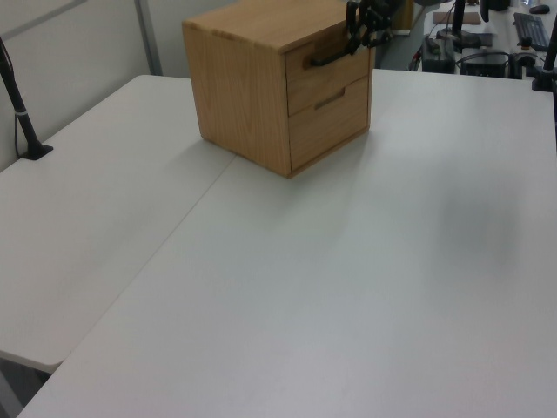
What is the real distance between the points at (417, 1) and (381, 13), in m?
0.155
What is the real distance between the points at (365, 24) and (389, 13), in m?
0.070
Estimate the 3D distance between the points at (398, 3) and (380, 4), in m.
0.036
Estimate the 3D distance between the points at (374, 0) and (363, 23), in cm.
7.4
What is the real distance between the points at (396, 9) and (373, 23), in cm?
5.8
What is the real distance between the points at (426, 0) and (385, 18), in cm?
19.6
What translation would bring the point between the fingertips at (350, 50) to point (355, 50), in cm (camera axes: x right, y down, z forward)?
1.0, 0.6, -1.5
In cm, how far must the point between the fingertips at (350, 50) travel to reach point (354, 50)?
2.1
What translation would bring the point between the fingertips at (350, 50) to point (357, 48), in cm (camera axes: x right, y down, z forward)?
1.3, 0.2, -2.0
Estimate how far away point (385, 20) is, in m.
1.158
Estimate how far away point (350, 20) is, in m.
1.204
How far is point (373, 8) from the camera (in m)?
1.132
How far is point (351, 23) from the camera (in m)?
1.209
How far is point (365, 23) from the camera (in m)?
1.188
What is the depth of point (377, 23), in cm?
117.3
